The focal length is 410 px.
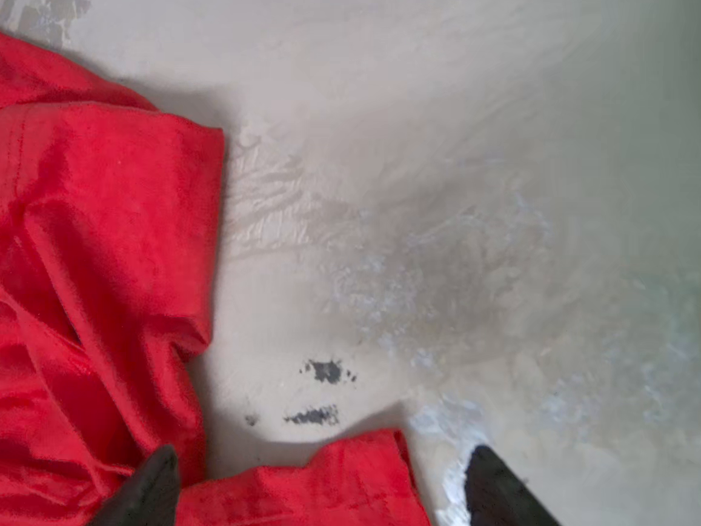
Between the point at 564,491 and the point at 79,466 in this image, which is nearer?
the point at 564,491

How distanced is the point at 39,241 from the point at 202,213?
0.246ft

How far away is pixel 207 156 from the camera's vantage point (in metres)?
0.178

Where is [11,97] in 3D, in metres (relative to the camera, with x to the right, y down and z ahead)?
(-0.192, -0.088, 0.214)

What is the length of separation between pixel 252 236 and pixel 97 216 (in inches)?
2.99

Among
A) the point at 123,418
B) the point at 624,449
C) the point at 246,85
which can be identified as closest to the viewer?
the point at 624,449

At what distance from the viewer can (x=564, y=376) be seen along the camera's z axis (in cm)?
15.0

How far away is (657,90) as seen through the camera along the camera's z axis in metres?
0.151

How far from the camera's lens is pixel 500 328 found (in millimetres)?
156

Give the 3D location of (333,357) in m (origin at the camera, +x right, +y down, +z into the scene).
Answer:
(-0.008, 0.036, 0.169)

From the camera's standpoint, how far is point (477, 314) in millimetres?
158

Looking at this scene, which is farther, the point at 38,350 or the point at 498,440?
the point at 38,350

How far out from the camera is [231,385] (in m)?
0.178

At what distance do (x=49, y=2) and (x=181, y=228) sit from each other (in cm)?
17.5

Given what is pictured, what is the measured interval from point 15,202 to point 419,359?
189 mm

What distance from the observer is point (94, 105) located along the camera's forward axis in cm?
17.5

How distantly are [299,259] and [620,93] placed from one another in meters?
0.135

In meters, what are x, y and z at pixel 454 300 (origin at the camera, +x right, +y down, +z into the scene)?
(0.039, 0.013, 0.160)

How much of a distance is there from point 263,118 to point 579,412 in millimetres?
167

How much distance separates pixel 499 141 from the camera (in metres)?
0.161

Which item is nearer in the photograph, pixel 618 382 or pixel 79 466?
pixel 618 382

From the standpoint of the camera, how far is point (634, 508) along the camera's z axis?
0.466ft

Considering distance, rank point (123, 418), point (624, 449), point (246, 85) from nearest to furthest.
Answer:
point (624, 449)
point (123, 418)
point (246, 85)
